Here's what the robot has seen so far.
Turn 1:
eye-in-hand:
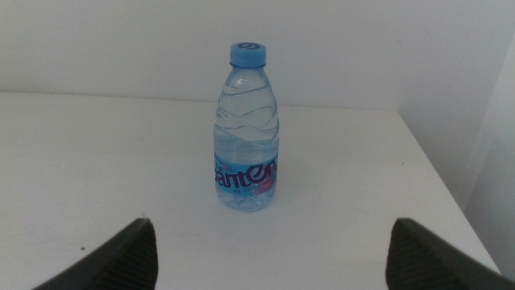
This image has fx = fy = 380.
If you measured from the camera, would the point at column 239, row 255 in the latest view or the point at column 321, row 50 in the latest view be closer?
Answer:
the point at column 239, row 255 in the latest view
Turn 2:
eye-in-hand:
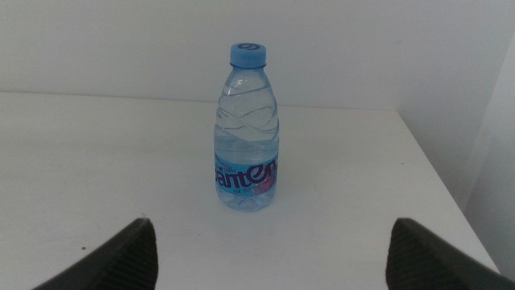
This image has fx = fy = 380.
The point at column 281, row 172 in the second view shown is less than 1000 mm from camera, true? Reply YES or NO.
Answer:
YES
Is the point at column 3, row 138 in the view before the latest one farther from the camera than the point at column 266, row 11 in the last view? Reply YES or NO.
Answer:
NO
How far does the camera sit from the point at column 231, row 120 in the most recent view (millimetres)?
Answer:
342 mm
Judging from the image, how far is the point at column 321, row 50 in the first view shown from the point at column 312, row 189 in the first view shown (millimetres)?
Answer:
259 mm
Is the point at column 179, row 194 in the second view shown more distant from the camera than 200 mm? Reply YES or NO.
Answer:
YES
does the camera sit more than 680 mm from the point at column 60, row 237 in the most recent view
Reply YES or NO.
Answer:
NO
